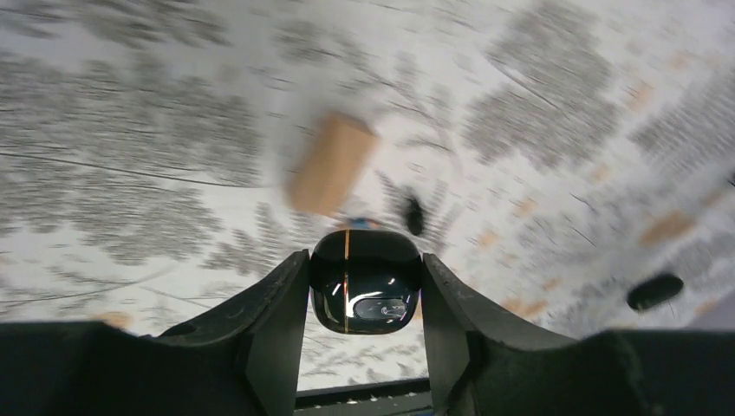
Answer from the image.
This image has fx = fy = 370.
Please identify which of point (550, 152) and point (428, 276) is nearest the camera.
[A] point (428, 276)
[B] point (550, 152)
A
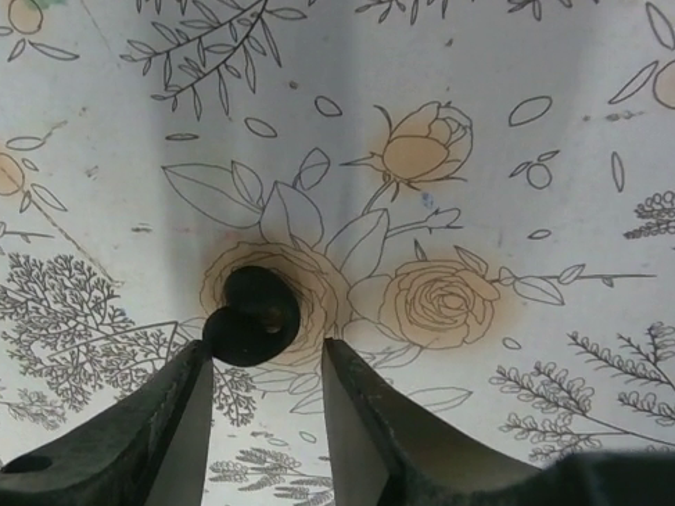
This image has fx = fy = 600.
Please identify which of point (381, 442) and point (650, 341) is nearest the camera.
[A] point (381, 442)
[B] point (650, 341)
A
